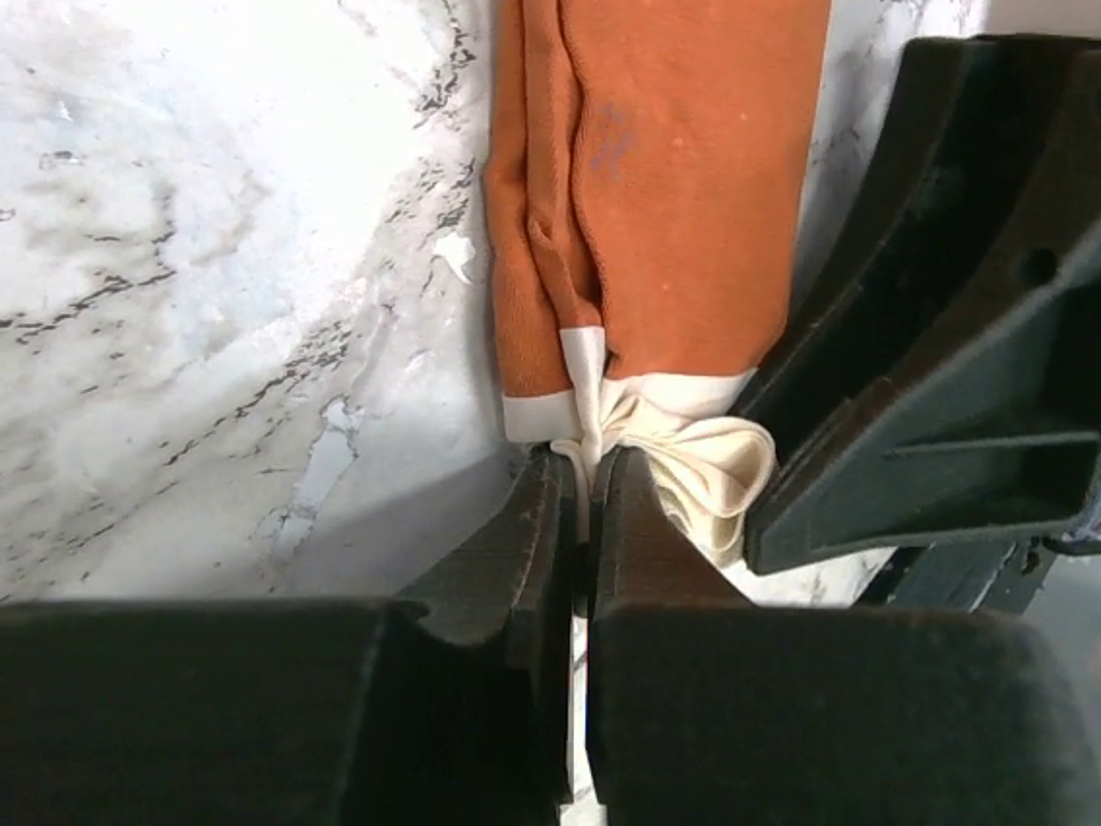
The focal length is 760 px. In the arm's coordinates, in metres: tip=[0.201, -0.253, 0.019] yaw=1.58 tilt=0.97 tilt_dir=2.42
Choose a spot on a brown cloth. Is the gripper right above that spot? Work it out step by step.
Brown cloth: at (661, 35)
Going straight down, the gripper lands at: (561, 455)
Error right in the picture ≈ 0.017 m
Error up in the picture ≈ 0.081 m
Picture right, in the arm's axes = (cos(yaw), sin(yaw)) = (cos(1.58), sin(1.58)) = (-0.009, 1.000)
Picture up, in the arm's axes = (-sin(yaw), cos(yaw)) = (-1.000, -0.009)
Move = error right × picture right + error up × picture up = 0.017 × (-0.009, 1.000) + 0.081 × (-1.000, -0.009) = (-0.081, 0.016) m
New position = tip + move = (0.201, -0.253) + (-0.081, 0.016) = (0.120, -0.237) m
Distance to move = √((-0.081)² + 0.016²) = 0.083 m
Lined up (within 0.02 m)? 0.083 ≥ 0.02, so no
